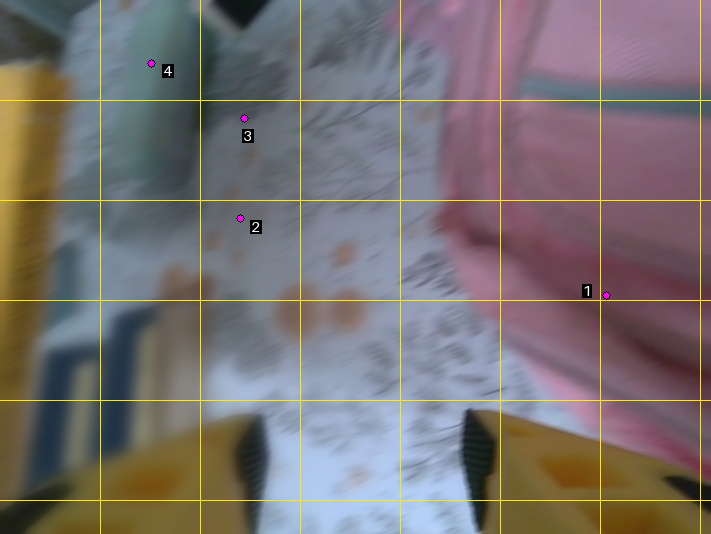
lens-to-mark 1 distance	200 mm
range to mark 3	372 mm
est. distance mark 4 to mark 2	167 mm
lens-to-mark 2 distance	350 mm
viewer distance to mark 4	378 mm
